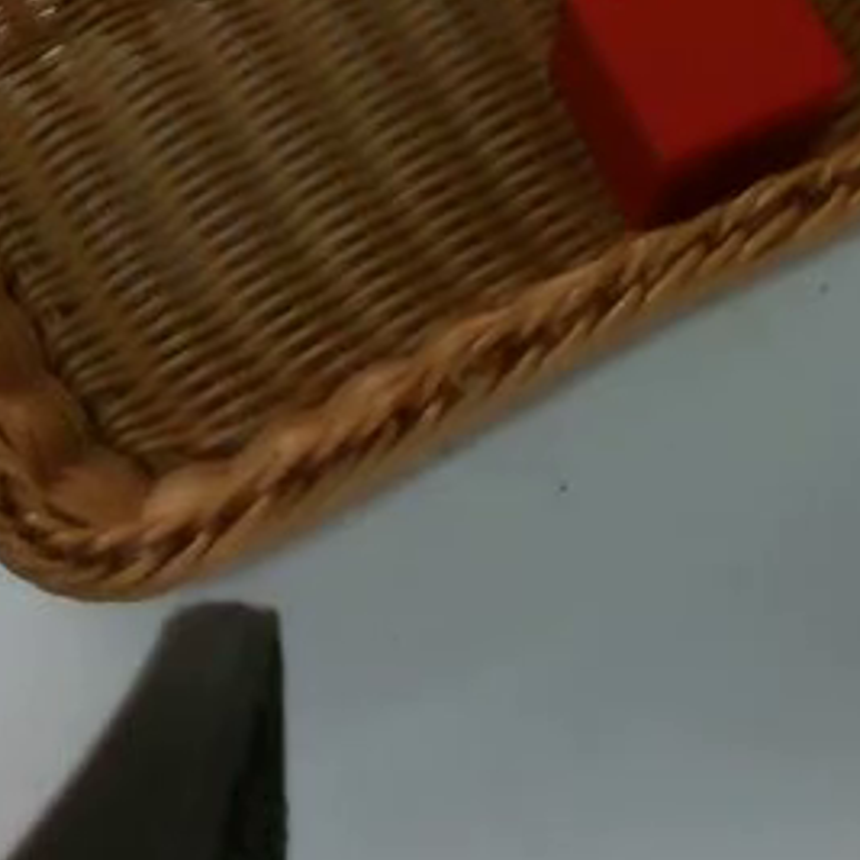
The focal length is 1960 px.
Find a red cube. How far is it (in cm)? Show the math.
Pixel: (700, 69)
Opposite edges: (578, 125), (809, 5)
Apparent size = sqrt((809 - 578)**2 + (125 - 5)**2) = 260 px
True size ~ 6.2 cm
Distance from the camera = focal length * true size / apparent size = 1960 * 6.2 / 260 = 46.7 cm
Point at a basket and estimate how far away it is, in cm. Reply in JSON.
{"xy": [207, 198], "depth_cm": 49.2}
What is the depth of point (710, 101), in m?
0.441
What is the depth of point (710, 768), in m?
0.436
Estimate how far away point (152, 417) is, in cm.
46.6
